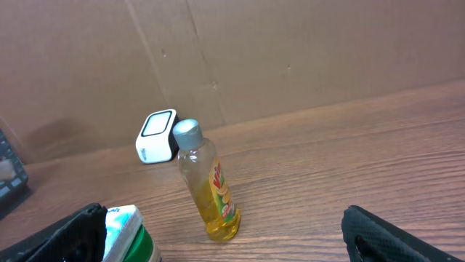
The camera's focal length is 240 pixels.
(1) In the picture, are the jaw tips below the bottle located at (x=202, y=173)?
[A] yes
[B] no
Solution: [A]
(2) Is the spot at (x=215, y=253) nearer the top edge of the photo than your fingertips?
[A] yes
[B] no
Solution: [B]
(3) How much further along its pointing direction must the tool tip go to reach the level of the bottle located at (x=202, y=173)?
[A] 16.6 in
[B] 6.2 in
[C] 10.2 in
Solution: [B]
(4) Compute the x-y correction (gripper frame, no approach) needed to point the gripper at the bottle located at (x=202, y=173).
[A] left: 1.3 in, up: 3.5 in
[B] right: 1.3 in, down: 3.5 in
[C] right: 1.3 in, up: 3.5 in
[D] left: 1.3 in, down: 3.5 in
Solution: [D]
